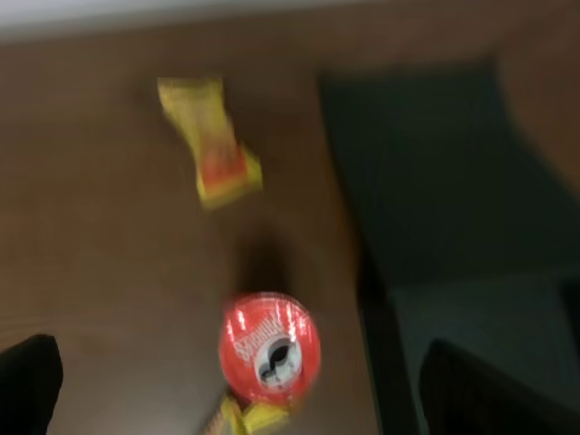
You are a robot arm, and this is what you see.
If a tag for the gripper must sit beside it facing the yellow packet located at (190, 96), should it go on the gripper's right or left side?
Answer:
left
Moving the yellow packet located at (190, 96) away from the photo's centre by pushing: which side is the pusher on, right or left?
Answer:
right
